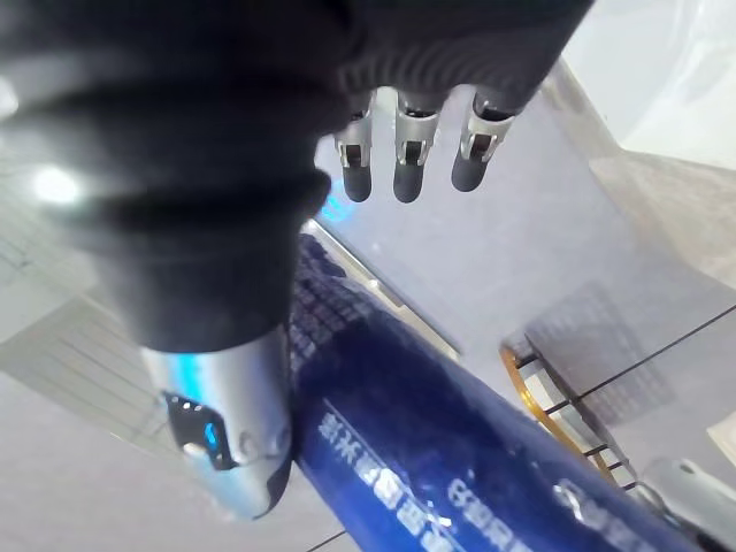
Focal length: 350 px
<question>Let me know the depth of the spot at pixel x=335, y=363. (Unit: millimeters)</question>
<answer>94</answer>
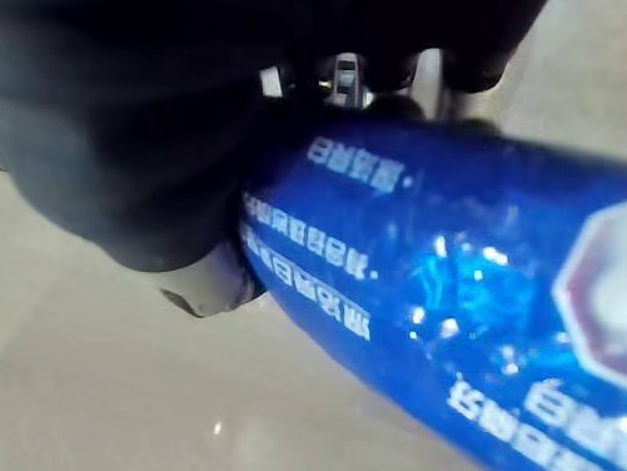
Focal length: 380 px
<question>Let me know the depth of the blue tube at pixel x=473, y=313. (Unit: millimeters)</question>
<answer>49</answer>
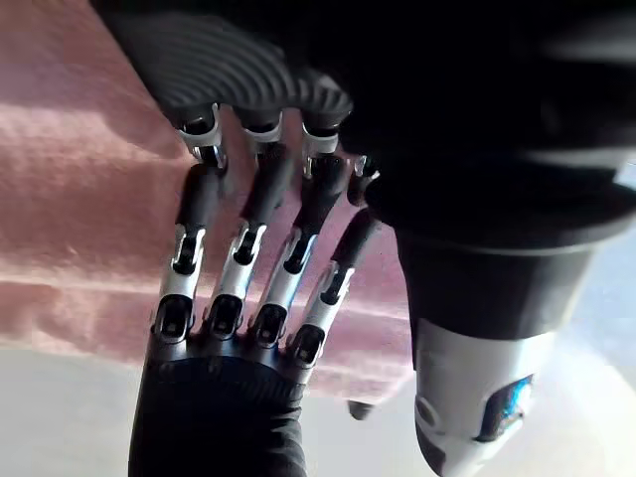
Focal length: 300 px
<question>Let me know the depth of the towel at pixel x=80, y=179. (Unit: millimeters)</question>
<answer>159</answer>
